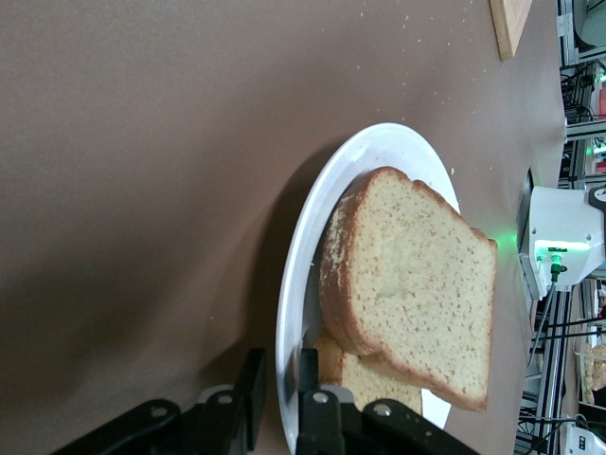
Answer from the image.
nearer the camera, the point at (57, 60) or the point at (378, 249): the point at (57, 60)
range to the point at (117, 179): 134 mm
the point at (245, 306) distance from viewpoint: 178 mm
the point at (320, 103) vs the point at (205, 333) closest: the point at (205, 333)
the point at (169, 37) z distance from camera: 148 mm
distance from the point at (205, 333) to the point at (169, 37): 125 mm
